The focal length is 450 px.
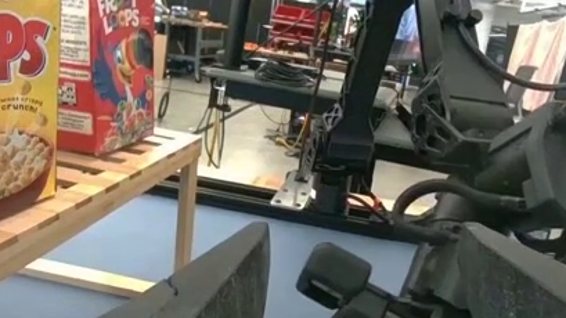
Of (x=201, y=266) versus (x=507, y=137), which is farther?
(x=507, y=137)

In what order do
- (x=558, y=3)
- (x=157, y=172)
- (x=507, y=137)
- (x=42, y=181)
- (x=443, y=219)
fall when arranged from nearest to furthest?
(x=42, y=181) → (x=507, y=137) → (x=443, y=219) → (x=157, y=172) → (x=558, y=3)

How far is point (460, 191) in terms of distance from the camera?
11.37 inches

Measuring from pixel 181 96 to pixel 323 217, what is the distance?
479.5cm

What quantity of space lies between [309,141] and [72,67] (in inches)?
16.70

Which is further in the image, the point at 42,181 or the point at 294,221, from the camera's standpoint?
the point at 294,221

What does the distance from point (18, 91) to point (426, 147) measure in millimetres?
256

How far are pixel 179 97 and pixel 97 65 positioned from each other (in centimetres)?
502.2

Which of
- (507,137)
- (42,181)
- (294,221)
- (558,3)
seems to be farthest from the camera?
(558,3)

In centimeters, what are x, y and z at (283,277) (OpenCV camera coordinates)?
(0.1, 13.5, 51.4)

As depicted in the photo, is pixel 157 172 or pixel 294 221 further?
pixel 294 221

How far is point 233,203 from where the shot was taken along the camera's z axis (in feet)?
2.259

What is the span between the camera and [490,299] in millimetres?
85

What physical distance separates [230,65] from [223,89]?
7.3 cm

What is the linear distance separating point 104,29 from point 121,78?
35 mm

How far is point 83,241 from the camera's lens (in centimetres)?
54.5

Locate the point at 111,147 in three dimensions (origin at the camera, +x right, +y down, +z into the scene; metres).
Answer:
(-0.117, -0.008, 0.321)

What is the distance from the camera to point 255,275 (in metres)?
0.090

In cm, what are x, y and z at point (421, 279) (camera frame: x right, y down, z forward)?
(8.6, 7.5, 26.9)

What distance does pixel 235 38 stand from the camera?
1.169 m

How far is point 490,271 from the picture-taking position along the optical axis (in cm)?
8.5

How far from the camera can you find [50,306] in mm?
425

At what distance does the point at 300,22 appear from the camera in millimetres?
5624
